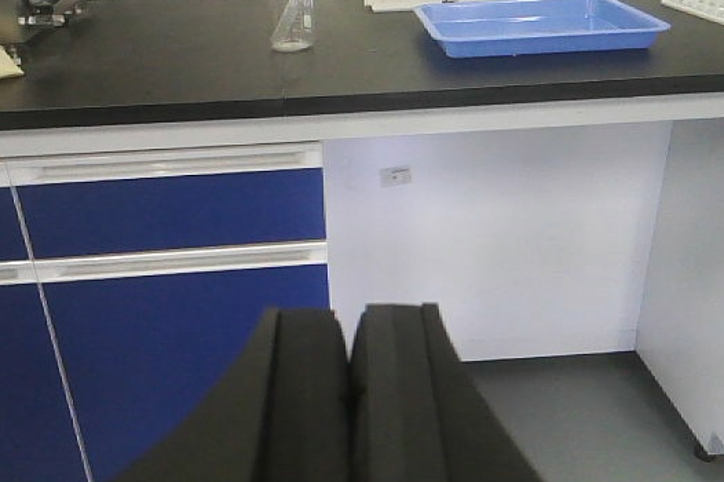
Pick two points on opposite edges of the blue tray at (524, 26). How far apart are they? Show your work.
Physical size ≈ 32.4 cm
Opposite edges: (426, 31), (657, 20)
Apparent size = √((657 − 426)² + (31 − 20)²) = 231 px
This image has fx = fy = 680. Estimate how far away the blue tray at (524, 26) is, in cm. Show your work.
Depth = focal length × physical size / apparent size = 680 × 32.4 / 231 = 95.4 cm
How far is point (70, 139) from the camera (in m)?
0.824
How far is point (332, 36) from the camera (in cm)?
107.8
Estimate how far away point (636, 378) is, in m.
1.429
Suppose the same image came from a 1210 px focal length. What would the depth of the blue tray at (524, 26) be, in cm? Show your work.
Depth = focal length × physical size / apparent size = 1210 × 32.4 / 231 = 169.7 cm
